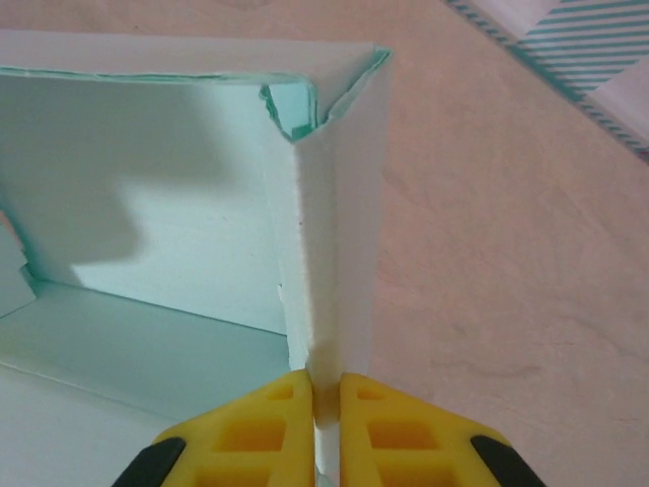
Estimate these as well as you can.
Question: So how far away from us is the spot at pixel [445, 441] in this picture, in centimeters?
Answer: 6.3

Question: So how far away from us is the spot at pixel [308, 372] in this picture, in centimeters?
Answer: 9.0

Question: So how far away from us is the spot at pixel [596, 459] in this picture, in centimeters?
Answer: 29.8

